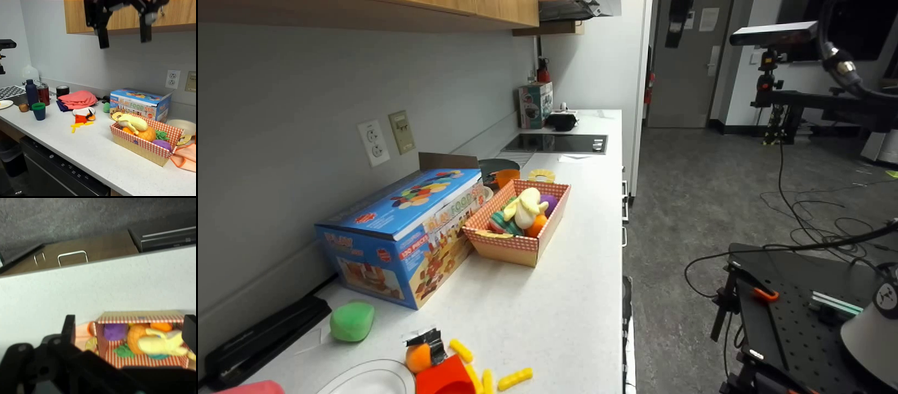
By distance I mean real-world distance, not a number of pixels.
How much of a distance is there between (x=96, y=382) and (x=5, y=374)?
0.134ft

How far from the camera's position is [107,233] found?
1454 mm

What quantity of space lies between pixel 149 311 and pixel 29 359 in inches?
23.33

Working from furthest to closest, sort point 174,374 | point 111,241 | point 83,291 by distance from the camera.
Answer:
point 111,241, point 83,291, point 174,374

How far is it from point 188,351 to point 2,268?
76.8 cm

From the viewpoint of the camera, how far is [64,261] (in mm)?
690

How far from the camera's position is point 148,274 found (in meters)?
0.603

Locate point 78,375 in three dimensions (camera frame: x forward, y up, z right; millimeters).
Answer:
(92, -37, -9)

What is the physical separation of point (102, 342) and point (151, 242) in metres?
0.347

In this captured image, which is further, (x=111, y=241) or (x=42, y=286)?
(x=111, y=241)

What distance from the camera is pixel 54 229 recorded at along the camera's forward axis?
148.2cm

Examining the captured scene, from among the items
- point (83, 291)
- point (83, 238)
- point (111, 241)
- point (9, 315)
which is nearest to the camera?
point (83, 291)

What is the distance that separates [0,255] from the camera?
38.54 inches

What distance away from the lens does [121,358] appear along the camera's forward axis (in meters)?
0.678

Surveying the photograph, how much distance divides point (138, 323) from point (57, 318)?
28.4 cm

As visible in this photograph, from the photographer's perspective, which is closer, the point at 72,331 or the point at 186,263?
the point at 72,331

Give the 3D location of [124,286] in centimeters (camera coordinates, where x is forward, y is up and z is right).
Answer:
(62.6, 3.1, 8.1)

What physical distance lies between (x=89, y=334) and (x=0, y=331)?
1.143 ft

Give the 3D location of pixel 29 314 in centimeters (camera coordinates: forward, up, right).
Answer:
(71.1, -6.7, -25.0)

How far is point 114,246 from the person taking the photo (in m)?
0.804

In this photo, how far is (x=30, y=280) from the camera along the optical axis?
65.4 centimetres

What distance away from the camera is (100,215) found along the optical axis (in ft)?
4.598
